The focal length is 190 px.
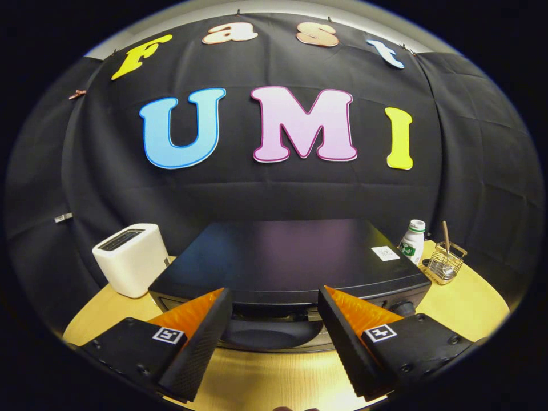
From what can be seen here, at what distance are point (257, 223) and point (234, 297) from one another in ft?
0.656

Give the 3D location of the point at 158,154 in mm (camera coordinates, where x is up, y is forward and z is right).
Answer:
(203, 535, -395)

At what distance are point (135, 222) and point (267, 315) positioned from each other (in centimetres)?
68.2

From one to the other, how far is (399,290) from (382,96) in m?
0.800

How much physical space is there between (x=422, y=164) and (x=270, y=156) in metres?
0.692

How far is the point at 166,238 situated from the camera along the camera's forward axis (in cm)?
61.4

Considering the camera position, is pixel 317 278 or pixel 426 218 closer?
pixel 317 278

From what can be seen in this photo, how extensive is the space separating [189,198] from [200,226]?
117 mm

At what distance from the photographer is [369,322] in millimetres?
73

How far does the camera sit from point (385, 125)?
0.576 metres

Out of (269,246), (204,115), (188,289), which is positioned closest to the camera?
(188,289)

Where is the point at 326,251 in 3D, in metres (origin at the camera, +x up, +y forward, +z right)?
(-0.070, 0.237, 0.070)

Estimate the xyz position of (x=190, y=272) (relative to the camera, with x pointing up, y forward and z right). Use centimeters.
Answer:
(-9.1, 19.4, -10.0)

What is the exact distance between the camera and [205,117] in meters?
0.523

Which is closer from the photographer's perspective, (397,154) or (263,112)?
(263,112)

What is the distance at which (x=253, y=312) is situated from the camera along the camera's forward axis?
0.151 meters

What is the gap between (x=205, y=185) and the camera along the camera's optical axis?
585 mm

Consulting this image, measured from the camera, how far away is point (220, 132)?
0.544 metres

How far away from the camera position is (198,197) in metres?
0.592

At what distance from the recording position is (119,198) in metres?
0.541

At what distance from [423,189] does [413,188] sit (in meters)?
0.078

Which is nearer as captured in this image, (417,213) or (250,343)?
(250,343)

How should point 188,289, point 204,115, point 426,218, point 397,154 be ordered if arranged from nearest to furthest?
point 188,289, point 204,115, point 397,154, point 426,218
